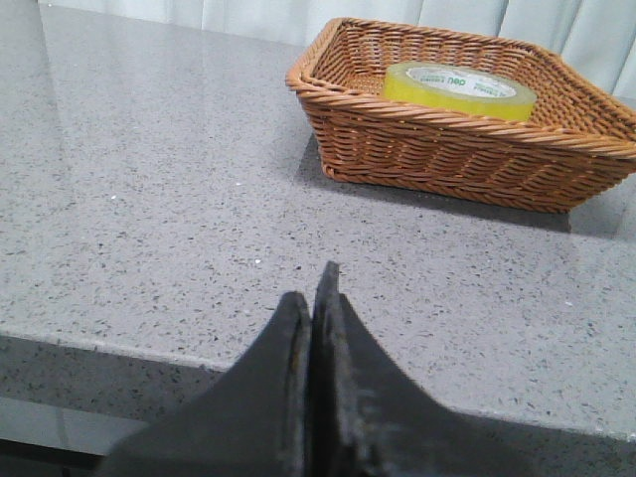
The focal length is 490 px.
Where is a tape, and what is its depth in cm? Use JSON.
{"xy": [415, 88], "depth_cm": 33.3}
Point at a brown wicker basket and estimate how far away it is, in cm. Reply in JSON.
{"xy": [547, 163], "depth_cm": 29.4}
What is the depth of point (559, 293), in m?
0.257
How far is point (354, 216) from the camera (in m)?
0.300
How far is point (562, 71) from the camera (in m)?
0.461
